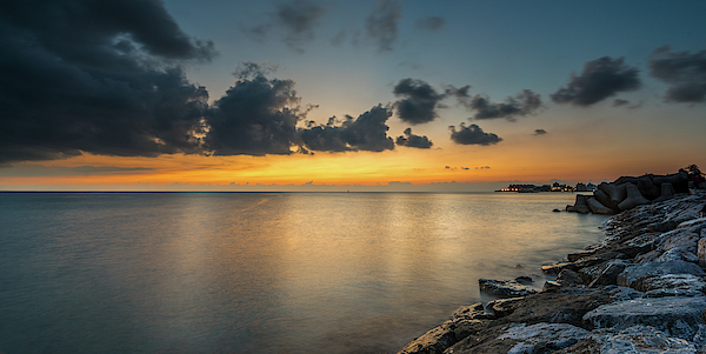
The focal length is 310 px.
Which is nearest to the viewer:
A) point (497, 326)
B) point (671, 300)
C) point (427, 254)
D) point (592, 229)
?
point (671, 300)

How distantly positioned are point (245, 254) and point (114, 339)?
11308mm

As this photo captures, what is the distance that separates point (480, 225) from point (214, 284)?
104ft

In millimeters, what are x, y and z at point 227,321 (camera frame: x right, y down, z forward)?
(-3720, 4296, 9289)

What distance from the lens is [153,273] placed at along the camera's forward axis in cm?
1512

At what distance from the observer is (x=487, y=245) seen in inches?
893

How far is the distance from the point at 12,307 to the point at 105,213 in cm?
5724

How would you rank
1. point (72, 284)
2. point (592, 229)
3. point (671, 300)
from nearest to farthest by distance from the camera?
point (671, 300)
point (72, 284)
point (592, 229)

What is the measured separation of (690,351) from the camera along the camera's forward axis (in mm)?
3242

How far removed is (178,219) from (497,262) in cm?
4393

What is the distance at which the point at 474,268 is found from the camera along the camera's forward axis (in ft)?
51.8

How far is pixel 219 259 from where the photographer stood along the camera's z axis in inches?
715

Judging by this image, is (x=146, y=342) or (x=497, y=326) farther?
(x=146, y=342)

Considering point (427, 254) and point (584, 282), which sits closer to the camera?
point (584, 282)

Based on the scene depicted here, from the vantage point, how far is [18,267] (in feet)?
53.7

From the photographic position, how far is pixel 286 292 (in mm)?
12195

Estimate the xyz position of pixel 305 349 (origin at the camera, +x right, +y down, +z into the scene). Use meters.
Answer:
(-1.17, 4.25, 7.69)

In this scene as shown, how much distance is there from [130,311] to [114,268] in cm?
750

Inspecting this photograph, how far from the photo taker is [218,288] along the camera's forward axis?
12.5 metres

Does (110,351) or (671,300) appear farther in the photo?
(110,351)

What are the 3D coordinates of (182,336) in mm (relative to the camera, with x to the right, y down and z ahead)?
(-4593, 4323, 8453)

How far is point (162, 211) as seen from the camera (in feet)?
214

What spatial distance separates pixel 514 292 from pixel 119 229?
122ft
